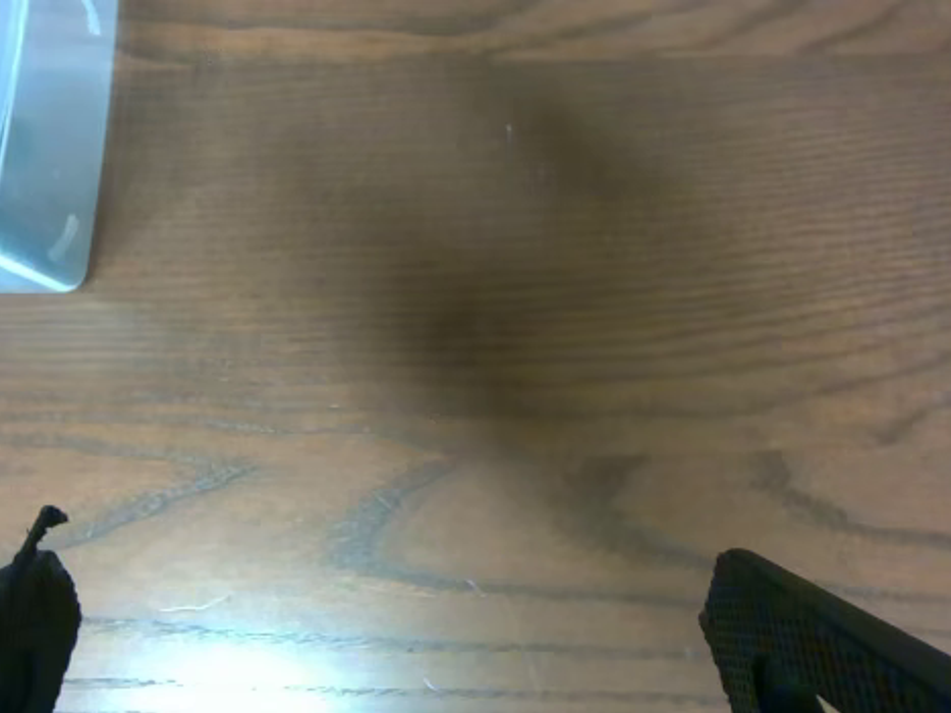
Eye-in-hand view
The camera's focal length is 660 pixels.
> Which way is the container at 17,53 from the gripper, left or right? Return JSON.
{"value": "left"}
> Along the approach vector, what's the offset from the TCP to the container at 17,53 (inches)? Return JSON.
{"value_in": 6.1}
